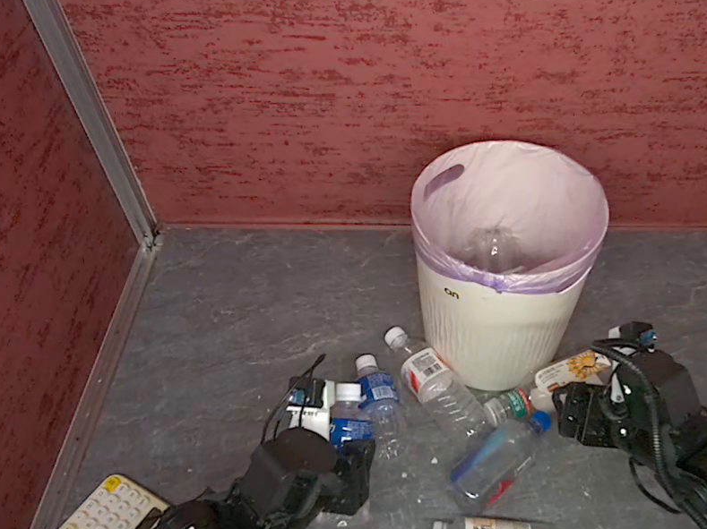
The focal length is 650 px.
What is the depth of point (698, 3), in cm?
92.2
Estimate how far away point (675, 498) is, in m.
0.586
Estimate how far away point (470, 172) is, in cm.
96.6
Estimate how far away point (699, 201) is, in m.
1.219
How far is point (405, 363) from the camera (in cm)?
98.5
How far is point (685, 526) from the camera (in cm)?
88.9
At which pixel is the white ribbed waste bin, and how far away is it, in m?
(485, 338), 0.899 m
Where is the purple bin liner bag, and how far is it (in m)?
(504, 216), 1.039 m
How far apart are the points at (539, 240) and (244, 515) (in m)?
0.639
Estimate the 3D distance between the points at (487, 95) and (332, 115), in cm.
25.5
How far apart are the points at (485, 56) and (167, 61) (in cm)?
48.9
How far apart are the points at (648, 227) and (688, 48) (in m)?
0.373
